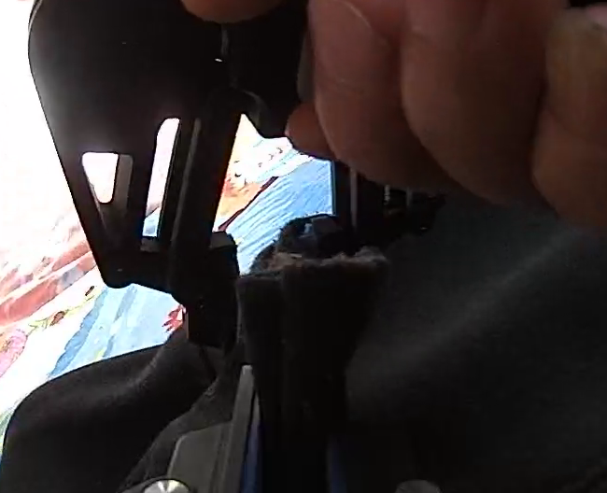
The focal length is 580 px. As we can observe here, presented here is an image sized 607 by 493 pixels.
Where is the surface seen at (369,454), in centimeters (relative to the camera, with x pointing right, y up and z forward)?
(1.1, -3.3, 8.8)

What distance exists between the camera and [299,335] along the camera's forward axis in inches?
3.38

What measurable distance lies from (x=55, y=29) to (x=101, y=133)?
28 mm

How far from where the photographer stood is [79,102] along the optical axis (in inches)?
4.60

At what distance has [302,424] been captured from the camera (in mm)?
93

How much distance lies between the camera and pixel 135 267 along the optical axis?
17.4 centimetres

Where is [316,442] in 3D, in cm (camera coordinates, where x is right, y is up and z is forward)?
(0.2, -3.3, 9.4)

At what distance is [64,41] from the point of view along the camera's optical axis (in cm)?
10.6

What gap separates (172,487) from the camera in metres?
0.077

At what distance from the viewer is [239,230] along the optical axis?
0.432 meters

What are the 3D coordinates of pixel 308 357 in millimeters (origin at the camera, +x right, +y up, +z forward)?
(1, -17, 87)

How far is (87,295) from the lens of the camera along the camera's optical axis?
61.6 centimetres

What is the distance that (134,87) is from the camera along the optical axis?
0.118 metres
